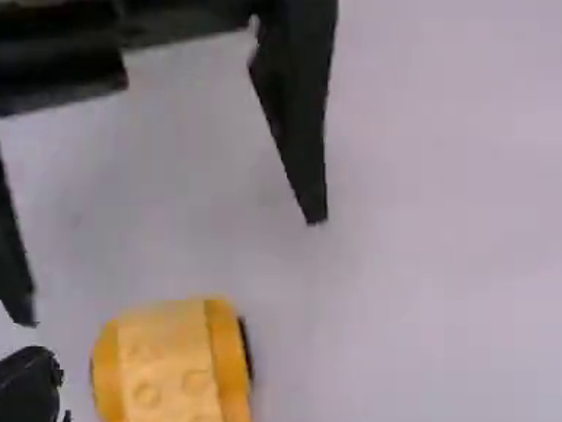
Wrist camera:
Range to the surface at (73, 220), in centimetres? I'd estimate 29 centimetres.
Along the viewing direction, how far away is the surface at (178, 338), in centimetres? Approximately 22 centimetres.
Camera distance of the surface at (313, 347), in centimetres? The surface at (313, 347) sits about 26 centimetres away.
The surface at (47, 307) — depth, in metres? I'd estimate 0.27 metres.
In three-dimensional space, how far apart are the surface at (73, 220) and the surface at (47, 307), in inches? I get 2 inches.
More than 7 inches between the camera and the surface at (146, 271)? yes
